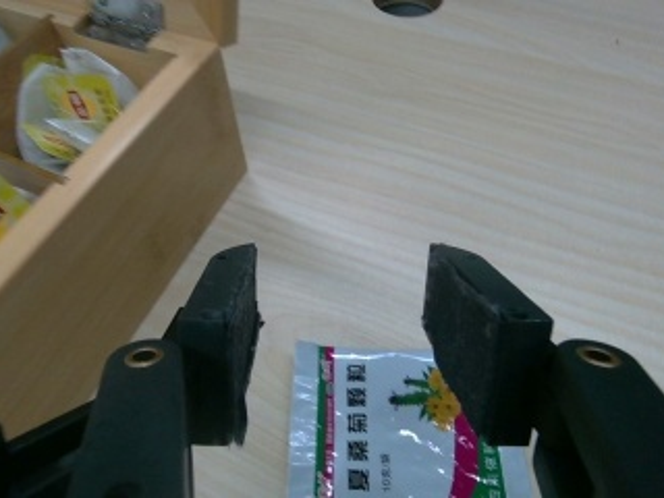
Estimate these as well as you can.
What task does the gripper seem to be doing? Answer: Reaching to pick up a packet
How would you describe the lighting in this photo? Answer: Somewhat dim
Distance of the spot at (397, 426) from the lens (m)? Roughly is fine. Leave out the unit. Answer: 0.16
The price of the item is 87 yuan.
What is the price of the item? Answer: 87 yuan
what's the real distance the spot at (397, 426) to the spot at (382, 353)
(Unit: m) Roughly is fine. Leave out the unit. Answer: 0.03
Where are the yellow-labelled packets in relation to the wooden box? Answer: The yellow-labelled packets are inside the wooden box's compartments.
